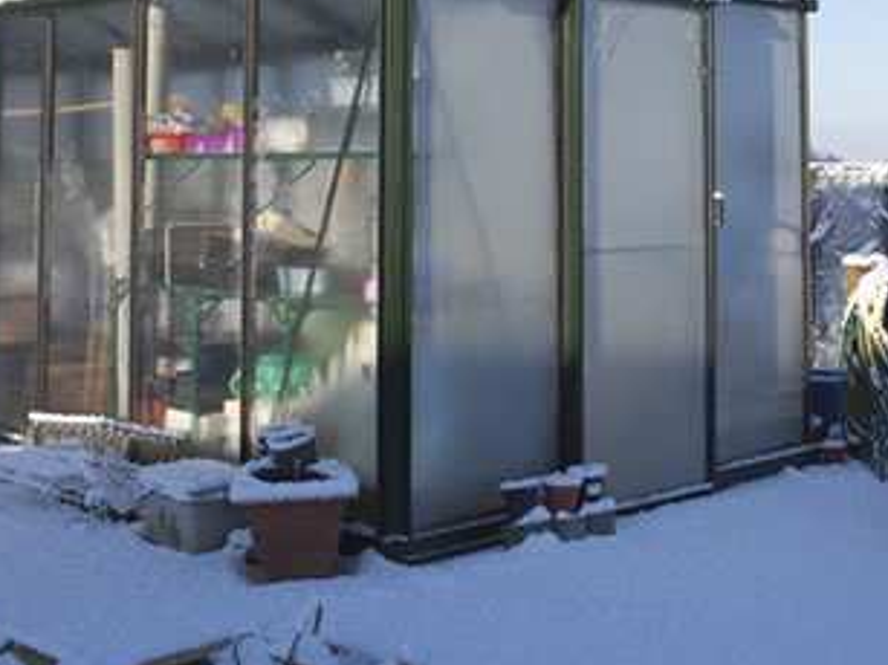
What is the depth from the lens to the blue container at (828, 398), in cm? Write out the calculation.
Opposite edges: (824, 367), (826, 430)
Real size parallel to the image plane ≈ 29.6 cm
Apparent size = √((826 − 824)² + (430 − 367)²) = 63 px
Focal length ≈ 1380 px
Distance = focal length × real size ÷ apparent size = 1380 × 29.6 ÷ 63 = 648.4 cm
